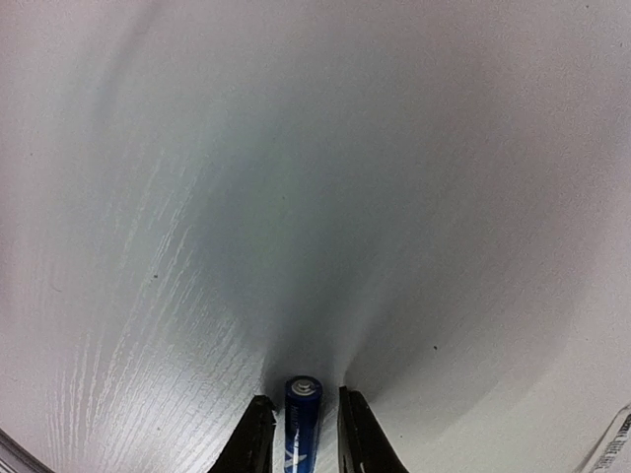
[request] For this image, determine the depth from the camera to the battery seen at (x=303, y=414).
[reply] roughly 8.6 centimetres
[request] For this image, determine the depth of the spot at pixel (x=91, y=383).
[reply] roughly 10.2 centimetres
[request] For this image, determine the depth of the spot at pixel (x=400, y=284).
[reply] roughly 8.1 centimetres
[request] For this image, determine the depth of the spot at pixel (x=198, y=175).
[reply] roughly 7.7 centimetres
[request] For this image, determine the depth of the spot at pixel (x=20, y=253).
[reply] roughly 8.8 centimetres
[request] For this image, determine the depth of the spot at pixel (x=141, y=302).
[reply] roughly 8.8 centimetres
